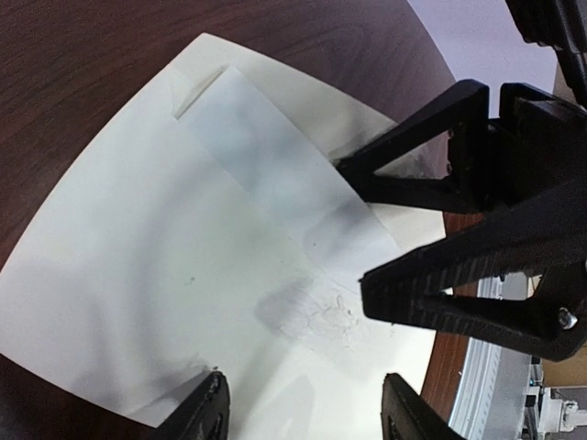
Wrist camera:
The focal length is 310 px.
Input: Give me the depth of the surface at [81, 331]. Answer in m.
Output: Roughly 0.069 metres from the viewpoint.
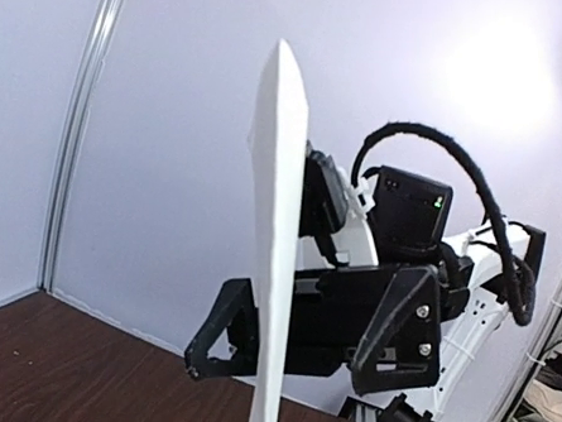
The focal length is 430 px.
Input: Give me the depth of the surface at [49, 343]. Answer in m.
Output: Roughly 0.638 metres from the viewpoint.
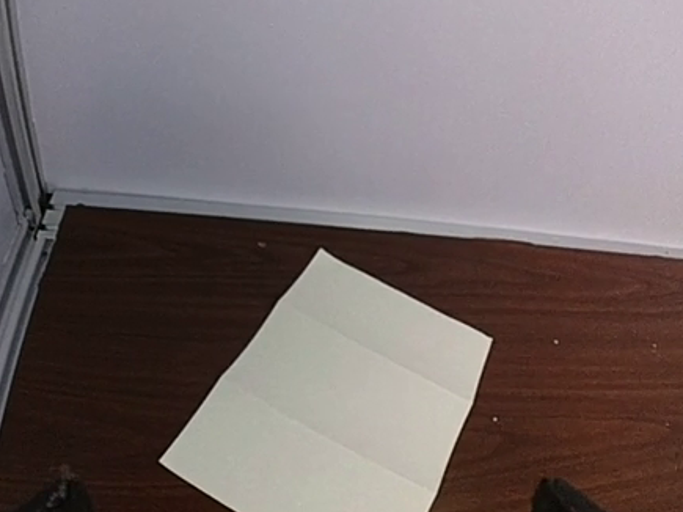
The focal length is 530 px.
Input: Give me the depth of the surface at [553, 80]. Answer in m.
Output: Roughly 0.467 metres from the viewpoint.
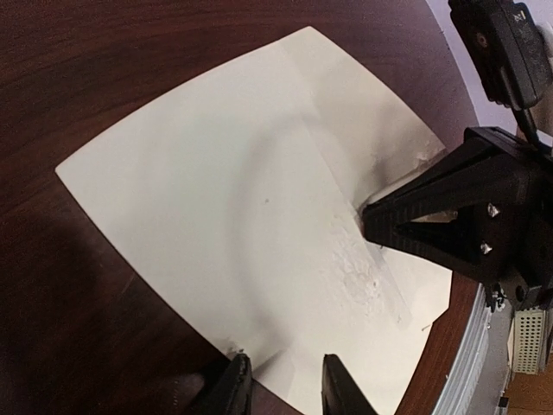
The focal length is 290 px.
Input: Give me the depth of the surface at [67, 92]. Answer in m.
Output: Roughly 0.065 metres from the viewpoint.
